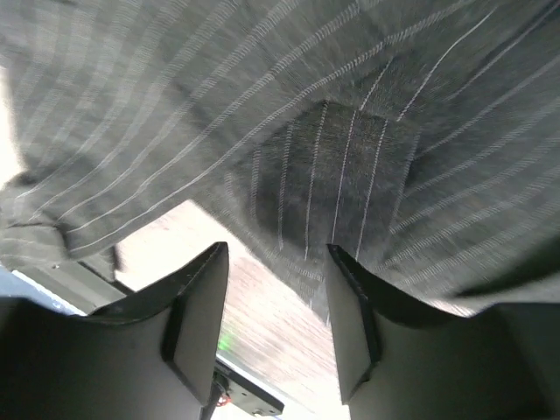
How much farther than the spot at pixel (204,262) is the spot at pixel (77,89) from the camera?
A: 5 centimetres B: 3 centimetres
A
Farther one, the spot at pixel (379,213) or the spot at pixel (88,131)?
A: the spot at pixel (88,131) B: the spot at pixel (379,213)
A
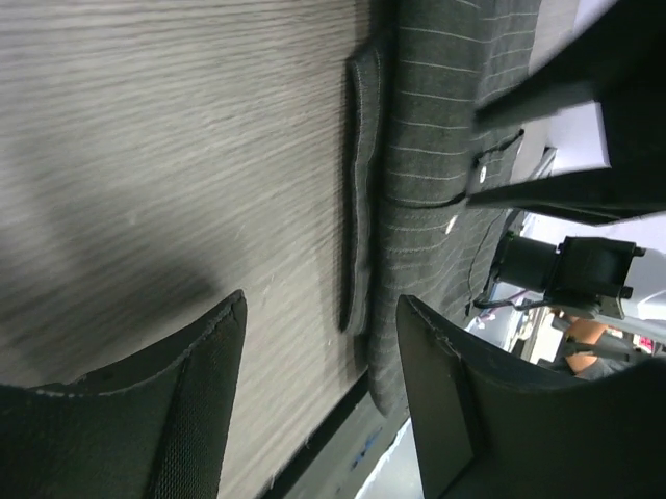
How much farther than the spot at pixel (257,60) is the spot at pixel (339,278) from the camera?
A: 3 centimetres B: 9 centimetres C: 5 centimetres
B
